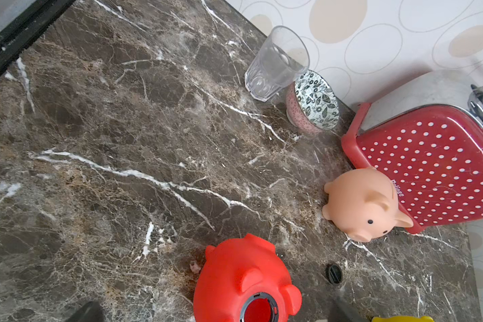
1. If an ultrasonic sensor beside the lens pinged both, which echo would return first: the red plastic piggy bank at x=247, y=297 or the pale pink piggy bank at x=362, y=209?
the red plastic piggy bank
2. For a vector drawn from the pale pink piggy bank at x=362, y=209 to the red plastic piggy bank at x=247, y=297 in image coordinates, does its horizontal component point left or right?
left
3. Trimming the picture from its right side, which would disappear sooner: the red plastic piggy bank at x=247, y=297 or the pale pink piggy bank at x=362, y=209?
the pale pink piggy bank
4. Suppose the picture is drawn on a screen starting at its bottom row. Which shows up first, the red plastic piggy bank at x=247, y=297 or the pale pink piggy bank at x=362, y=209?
the red plastic piggy bank
